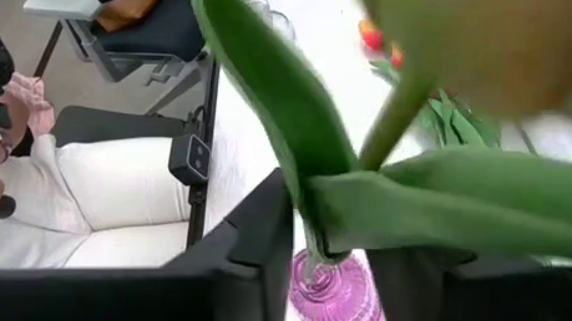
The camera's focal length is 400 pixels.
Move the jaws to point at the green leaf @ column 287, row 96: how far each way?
Left by 1 centimetre; up by 3 centimetres.
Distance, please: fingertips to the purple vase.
19 centimetres.
